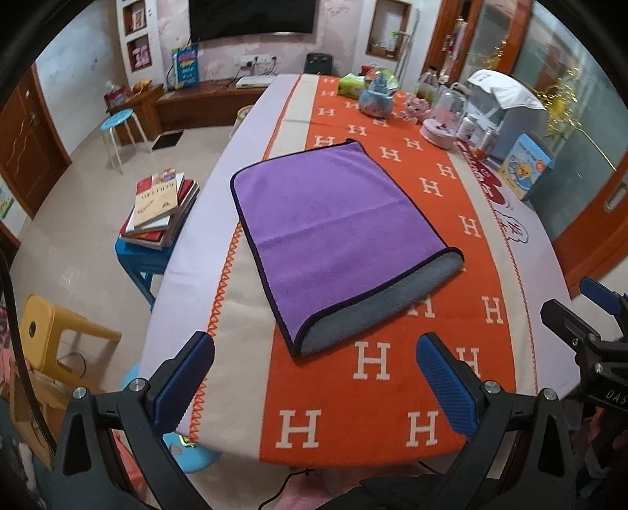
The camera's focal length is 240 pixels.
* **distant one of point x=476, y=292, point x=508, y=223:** point x=508, y=223
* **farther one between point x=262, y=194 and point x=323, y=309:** point x=262, y=194
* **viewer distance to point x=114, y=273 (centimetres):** 106.4
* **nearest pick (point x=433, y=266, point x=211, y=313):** point x=211, y=313
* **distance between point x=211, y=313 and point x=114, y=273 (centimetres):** 130.5
